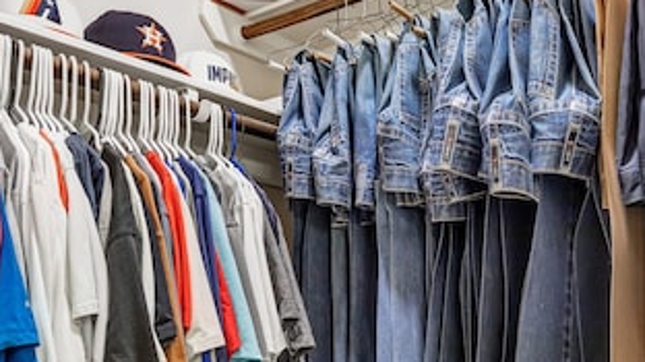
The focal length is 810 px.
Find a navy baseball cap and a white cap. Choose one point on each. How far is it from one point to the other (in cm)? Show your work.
Navy baseball cap: at (135, 38), depth ≈ 167.4 cm
White cap: at (34, 5), depth ≈ 151.1 cm
Offset across the image ≈ 14.3 cm
Depth offset = 167.4 - 151.1 = 16.3 cm
Straight-line distance = sqrt(offset across the image^2 + depth offset^2) = sqrt(14.3^2 + 16.3^2) = 21.7 cm
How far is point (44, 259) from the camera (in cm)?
125.2
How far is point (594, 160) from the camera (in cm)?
124.3
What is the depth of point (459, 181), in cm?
141.6
